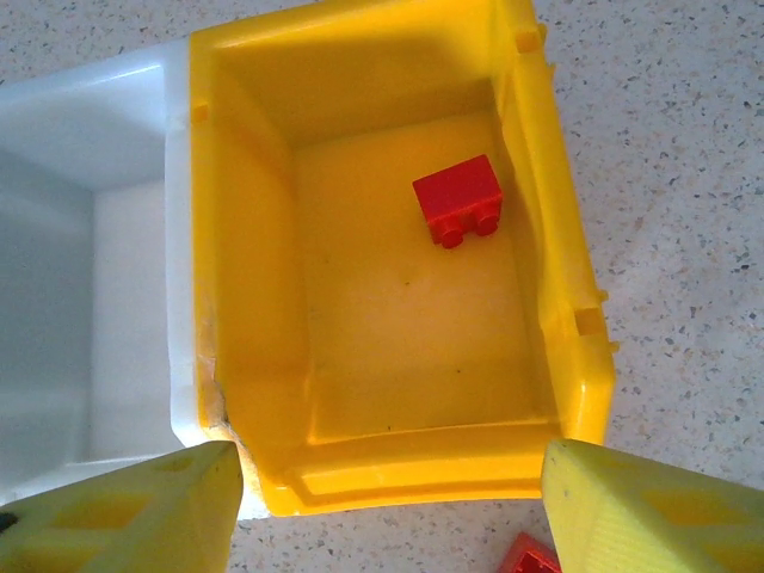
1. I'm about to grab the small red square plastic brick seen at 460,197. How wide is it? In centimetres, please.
3.1
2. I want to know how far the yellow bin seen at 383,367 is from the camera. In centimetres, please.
21.0
